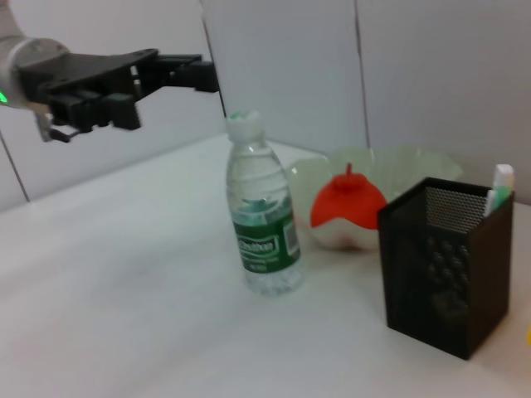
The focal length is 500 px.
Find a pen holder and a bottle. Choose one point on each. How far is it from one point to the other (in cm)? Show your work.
Pen holder: pixel (446, 254), depth ≈ 34.7 cm
Bottle: pixel (259, 198), depth ≈ 45.0 cm
Offset in the image plane ≈ 13.7 cm
Depth offset = 45.0 − 34.7 = 10.3 cm
Distance = √(offset in the image plane² + depth offset²) = √(13.7² + 10.3²) = 17.1 cm
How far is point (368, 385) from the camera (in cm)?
37.1
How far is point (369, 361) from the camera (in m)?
0.392
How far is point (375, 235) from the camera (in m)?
0.488
